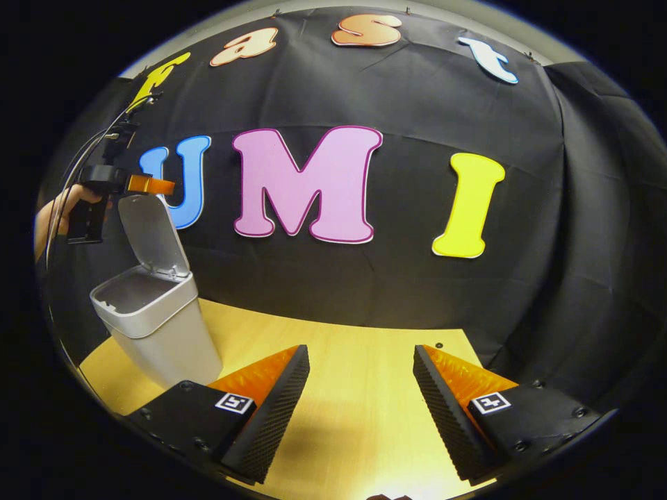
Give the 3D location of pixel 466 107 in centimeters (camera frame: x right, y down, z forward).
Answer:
(31.6, -41.2, 36.6)

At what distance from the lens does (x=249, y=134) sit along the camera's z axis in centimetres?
44.7

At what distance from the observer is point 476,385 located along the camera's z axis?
0.072m

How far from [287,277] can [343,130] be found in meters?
0.456

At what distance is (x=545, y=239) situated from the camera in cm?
45.8

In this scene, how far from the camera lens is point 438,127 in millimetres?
401

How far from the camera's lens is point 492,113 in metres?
0.357

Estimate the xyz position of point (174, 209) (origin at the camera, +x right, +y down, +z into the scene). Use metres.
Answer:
(-0.490, -0.142, 0.538)

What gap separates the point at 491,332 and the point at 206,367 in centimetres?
90.6

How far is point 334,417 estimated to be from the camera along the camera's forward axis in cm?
34.0

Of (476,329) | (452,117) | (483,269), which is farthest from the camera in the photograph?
(476,329)

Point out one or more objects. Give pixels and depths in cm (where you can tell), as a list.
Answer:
- wooden table [353, 417]: 34.0 cm
- cable [80, 160]
- grey desktop bin [167, 332]

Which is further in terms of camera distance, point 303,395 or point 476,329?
point 476,329

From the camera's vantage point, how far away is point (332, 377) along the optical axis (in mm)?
463

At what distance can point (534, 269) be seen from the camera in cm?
49.9

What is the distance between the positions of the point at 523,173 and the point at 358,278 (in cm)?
58.5

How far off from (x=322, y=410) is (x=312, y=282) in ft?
1.254

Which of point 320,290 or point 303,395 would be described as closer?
point 303,395
